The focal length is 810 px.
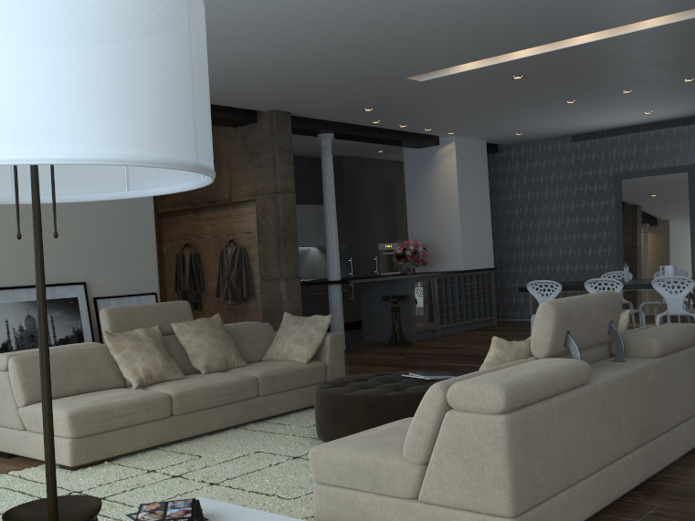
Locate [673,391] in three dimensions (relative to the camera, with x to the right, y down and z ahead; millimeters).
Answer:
(1690, 681, 4229)

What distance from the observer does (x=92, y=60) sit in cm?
130

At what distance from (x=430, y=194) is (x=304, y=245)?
7.73 feet

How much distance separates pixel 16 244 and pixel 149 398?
249cm

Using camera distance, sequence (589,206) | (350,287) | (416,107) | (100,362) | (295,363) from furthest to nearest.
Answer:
(350,287)
(589,206)
(416,107)
(295,363)
(100,362)

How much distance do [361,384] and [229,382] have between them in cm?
104

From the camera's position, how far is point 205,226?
10.4 meters

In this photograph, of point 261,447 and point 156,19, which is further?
point 261,447

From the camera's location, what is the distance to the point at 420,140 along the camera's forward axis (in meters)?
12.2

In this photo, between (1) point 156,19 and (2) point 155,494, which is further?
(2) point 155,494

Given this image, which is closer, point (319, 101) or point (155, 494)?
point (155, 494)

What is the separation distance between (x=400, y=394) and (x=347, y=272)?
8.93m

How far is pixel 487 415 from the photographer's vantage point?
9.80 ft

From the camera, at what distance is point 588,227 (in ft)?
42.5

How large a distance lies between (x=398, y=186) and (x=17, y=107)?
45.6 ft

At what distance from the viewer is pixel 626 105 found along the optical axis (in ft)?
34.8

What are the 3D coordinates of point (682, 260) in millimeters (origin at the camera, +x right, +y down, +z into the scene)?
(4902, -1, 11905)

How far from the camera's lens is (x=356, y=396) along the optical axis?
4985 mm

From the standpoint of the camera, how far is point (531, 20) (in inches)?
252

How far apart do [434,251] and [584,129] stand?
9.75 ft

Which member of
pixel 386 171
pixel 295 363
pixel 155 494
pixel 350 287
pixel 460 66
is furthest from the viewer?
pixel 386 171

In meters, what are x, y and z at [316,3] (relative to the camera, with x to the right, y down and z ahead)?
(-0.22, -1.80, 5.64)

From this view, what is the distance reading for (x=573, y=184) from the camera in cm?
1308
